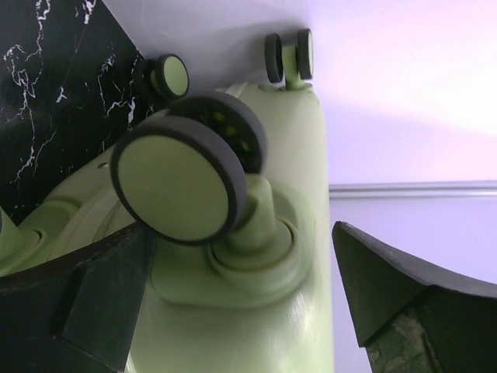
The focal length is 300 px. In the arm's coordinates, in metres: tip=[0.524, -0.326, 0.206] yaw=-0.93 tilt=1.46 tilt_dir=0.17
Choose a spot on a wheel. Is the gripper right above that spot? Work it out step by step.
Wheel: at (178, 178)
Going straight down, the gripper lands at: (245, 228)
Error right in the picture ≈ -0.050 m
Error up in the picture ≈ 0.013 m
Picture right, in the arm's axes = (cos(yaw), sin(yaw)) = (cos(-0.93), sin(-0.93)) = (0.598, -0.802)
Picture up, in the arm's axes = (-sin(yaw), cos(yaw)) = (0.802, 0.598)
Move = error right · picture right + error up · picture up = -0.050 · (0.598, -0.802) + 0.013 · (0.802, 0.598) = (-0.019, 0.048) m
Target = tip + move = (0.524, -0.326) + (-0.019, 0.048) = (0.505, -0.278) m
Length of the move = √((-0.019)² + 0.048²) = 0.052 m
Lined up (within 0.02 m)? 0.052 ≥ 0.02, so no
